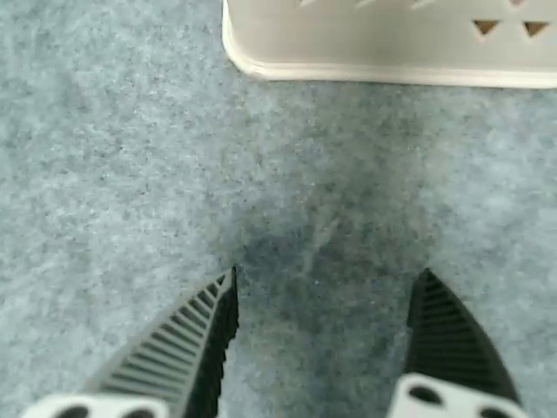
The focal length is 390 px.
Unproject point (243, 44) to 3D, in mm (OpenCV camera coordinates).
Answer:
(-9, -52, 129)

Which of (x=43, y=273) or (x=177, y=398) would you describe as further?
(x=43, y=273)

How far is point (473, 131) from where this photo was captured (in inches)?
5.33

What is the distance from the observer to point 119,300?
0.130m

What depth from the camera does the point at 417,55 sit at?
127 mm

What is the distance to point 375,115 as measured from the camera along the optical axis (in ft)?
0.445

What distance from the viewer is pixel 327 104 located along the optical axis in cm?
13.5

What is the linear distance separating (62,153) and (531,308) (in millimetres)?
163

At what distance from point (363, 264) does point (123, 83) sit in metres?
0.101

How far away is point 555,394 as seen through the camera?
12.7 cm

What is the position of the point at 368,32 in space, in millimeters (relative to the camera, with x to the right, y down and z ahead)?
(29, -51, 117)

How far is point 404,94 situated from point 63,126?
11.6cm

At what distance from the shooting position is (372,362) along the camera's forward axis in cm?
12.9

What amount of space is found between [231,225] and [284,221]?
18mm

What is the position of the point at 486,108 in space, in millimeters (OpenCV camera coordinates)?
(73, -33, 136)

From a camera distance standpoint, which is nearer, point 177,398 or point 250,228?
point 177,398

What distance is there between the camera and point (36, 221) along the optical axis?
0.434 feet

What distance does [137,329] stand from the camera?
130 mm

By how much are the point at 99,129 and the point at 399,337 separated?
121 millimetres

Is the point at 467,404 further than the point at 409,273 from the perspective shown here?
No

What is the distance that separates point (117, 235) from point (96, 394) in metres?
0.066
